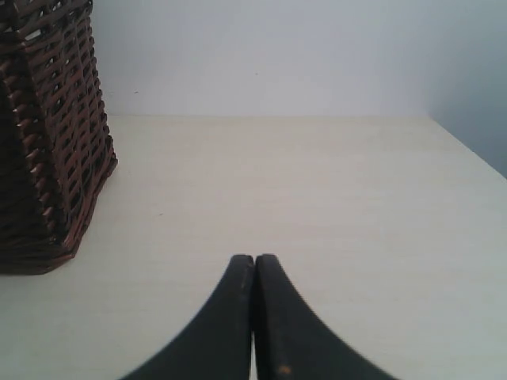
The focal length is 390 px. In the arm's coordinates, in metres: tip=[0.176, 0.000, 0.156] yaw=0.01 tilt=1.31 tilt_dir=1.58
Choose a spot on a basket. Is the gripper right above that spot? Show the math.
Basket: pixel (48, 134)
Where the gripper would land: below the image
Offset right in the image ≈ -0.165 m
Offset up in the image ≈ 0.206 m
Image right, in the arm's axes = (cos(yaw), sin(yaw)) = (cos(0.01), sin(0.01)) = (1.000, 0.010)
Image up, in the arm's axes = (-sin(yaw), cos(yaw)) = (-0.010, 1.000)
Move = offset right × image right + offset up × image up = -0.165 × (1.000, 0.010) + 0.206 × (-0.010, 1.000) = (-0.167, 0.204) m
New position = tip + move = (0.176, 0.000) + (-0.167, 0.204) = (0.009, 0.204) m
Length of the move = √((-0.167)² + 0.204²) = 0.264 m
Lined up (within 0.02 m)? 0.264 ≥ 0.02, so no
